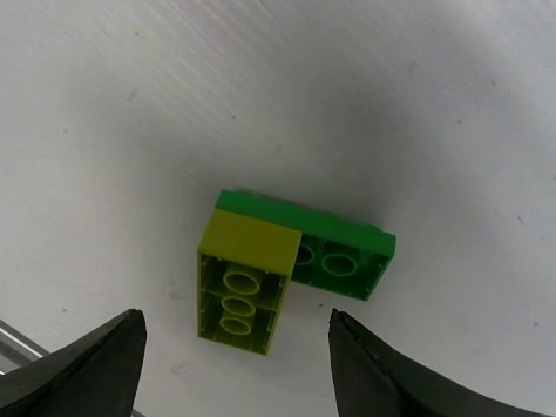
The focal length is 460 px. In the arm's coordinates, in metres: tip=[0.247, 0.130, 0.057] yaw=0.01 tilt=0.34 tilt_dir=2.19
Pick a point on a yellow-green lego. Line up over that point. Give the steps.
Yellow-green lego: pixel (246, 253)
Spot straight below the gripper: (247, 290)
Offset right in the picture ≈ 0.000 m
Offset up in the picture ≈ 0.016 m
Picture right, in the arm's axes = (cos(yaw), sin(yaw)) = (cos(0.01), sin(0.01)) = (1.000, 0.010)
Picture up, in the arm's axes = (-sin(yaw), cos(yaw)) = (-0.010, 1.000)
Move = offset right × picture right + offset up × picture up = 0.000 × (1.000, 0.010) + 0.016 × (-0.010, 1.000) = (0.000, 0.016) m
New position = tip + move = (0.247, 0.130) + (0.000, 0.016) = (0.247, 0.146) m
Distance to move = √(0.000² + 0.016²) = 0.016 m
Lined up before moving (within 0.02 m)? 0.016 < 0.02, so yes
